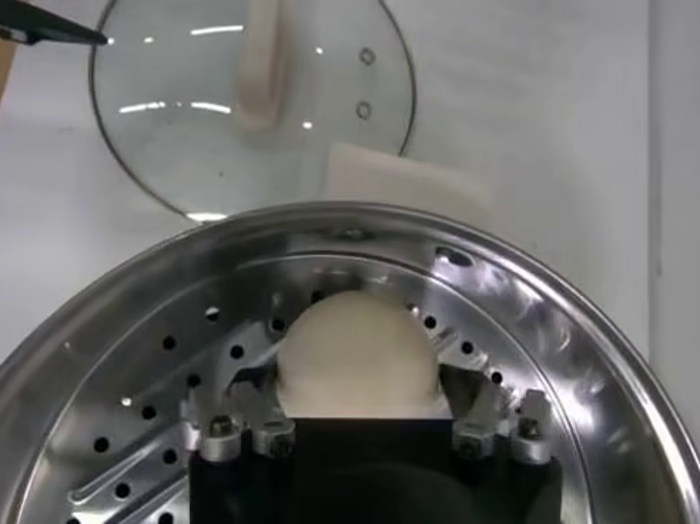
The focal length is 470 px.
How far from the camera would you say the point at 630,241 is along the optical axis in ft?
1.467

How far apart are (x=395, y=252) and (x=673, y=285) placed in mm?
334

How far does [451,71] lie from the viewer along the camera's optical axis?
443mm

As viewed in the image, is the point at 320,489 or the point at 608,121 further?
the point at 608,121

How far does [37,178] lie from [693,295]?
57.7 cm

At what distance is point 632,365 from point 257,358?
0.185m

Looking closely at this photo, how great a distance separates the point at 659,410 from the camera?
0.687 feet

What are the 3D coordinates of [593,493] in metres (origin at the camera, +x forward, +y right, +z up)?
(0.238, 0.123, -0.117)

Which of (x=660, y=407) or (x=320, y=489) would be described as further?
(x=660, y=407)

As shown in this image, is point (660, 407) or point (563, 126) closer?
point (660, 407)

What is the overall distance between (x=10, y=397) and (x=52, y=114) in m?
0.275

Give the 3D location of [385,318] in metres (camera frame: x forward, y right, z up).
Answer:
(0.232, 0.017, -0.028)

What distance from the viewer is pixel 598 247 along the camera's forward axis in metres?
0.440

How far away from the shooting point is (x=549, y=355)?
0.242m

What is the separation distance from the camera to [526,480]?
13.9cm

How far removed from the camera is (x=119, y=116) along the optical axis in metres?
0.381

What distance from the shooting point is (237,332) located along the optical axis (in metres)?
0.251

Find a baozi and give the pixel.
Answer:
(357, 353)
